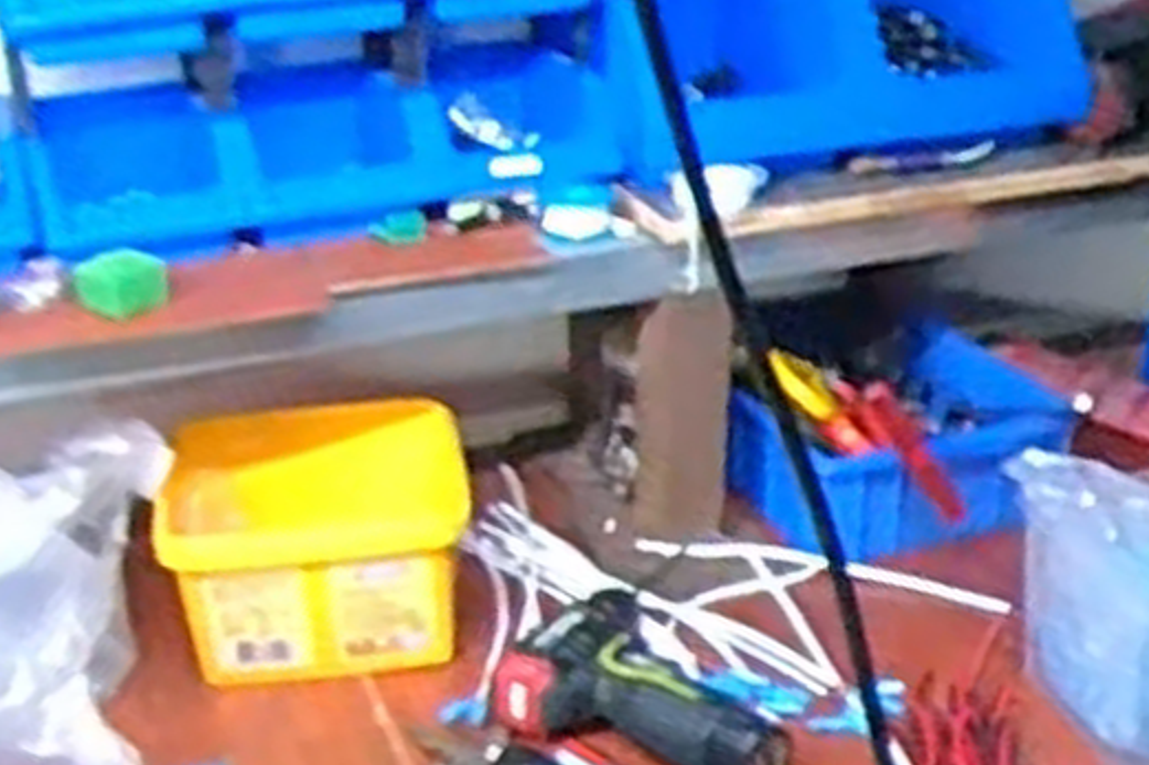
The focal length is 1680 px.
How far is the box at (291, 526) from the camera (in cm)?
106.8
